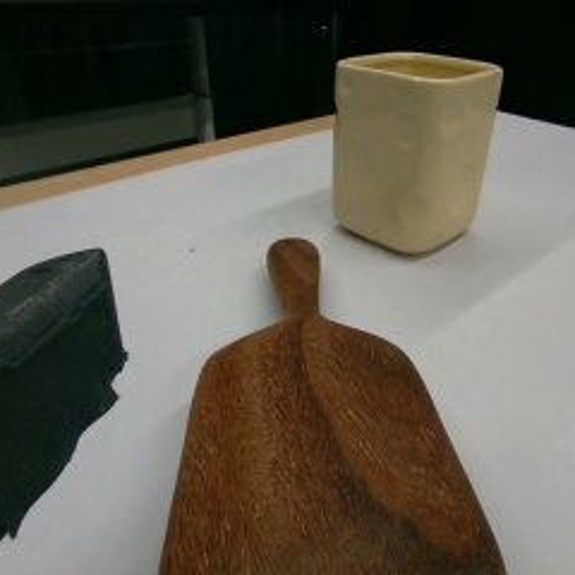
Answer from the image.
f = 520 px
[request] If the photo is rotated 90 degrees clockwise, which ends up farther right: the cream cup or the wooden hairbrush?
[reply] the cream cup
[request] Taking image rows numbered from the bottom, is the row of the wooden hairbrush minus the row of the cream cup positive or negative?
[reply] negative
